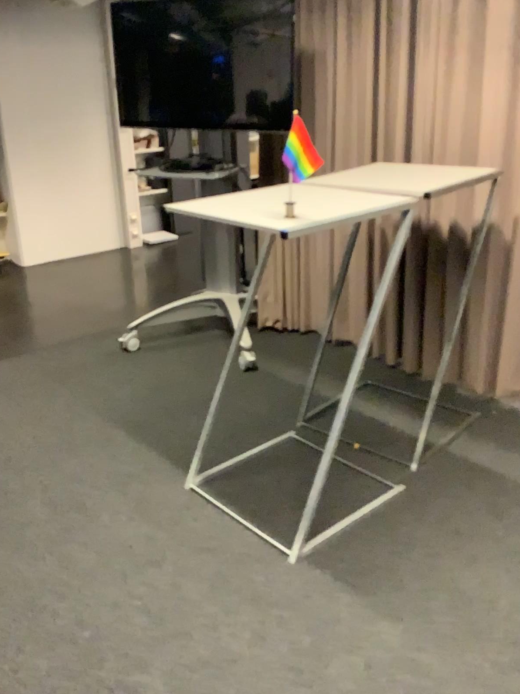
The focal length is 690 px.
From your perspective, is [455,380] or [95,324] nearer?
[455,380]

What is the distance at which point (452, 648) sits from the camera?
192cm

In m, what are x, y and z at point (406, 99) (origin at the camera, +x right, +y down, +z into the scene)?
(0.68, -1.15, 3.20)

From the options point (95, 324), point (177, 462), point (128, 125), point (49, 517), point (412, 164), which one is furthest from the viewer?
point (95, 324)

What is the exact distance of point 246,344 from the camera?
2.60m

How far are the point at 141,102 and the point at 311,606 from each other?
2814 mm

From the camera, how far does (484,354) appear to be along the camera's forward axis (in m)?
3.19

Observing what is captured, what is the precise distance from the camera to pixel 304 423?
3170 mm

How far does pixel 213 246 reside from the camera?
13.6 ft

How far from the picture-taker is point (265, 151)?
3.95m

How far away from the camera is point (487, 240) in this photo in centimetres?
303

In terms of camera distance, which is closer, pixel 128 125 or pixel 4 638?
pixel 4 638

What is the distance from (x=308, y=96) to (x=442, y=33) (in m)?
0.87

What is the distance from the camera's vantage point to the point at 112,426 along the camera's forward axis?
3.17 metres

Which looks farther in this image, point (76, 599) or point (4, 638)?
point (76, 599)

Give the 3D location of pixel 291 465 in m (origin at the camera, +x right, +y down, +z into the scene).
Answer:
(0.13, 0.48, 2.83)

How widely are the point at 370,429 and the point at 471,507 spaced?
64cm

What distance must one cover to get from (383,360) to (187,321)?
1.34 metres

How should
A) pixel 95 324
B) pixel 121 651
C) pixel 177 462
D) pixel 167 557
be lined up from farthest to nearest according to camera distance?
pixel 95 324
pixel 177 462
pixel 167 557
pixel 121 651

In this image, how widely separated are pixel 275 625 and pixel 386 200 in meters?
1.35

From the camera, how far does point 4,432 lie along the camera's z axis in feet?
10.2

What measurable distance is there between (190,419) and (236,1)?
2.09 metres

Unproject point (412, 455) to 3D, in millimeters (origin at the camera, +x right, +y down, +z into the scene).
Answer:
(619, 440, 2850)
